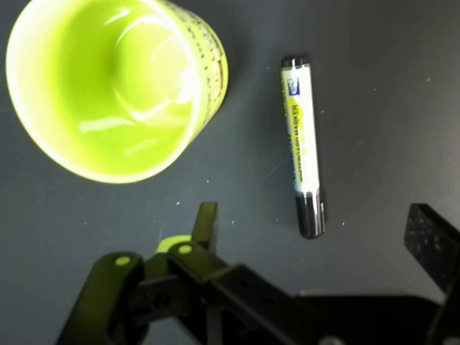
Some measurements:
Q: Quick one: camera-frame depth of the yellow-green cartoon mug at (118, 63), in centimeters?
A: 23.3 cm
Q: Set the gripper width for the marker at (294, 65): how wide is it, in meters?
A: 0.017 m
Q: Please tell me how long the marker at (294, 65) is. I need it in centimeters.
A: 12.8 cm
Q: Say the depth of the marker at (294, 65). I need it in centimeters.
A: 21.9 cm
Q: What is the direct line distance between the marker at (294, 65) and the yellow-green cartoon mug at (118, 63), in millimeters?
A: 116 mm
